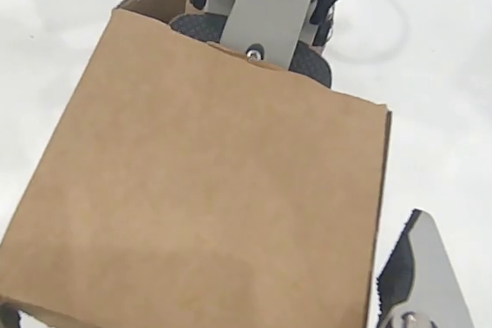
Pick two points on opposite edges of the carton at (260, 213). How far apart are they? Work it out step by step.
Real span ≈ 8.2 cm
Opposite edges: (59, 121), (372, 265)
Span in the image = √((372 − 59)² + (265 − 121)²) = 345 px
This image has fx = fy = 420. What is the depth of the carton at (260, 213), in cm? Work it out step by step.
Depth = focal length × real span ÷ span in the image = 420 × 8.2 ÷ 345 = 10.0 cm
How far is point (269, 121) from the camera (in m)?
0.107
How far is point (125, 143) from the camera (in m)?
0.098
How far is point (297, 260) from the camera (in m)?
0.094
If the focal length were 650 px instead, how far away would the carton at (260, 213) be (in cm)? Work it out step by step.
Depth = focal length × real span ÷ span in the image = 650 × 8.2 ÷ 345 = 15.4 cm
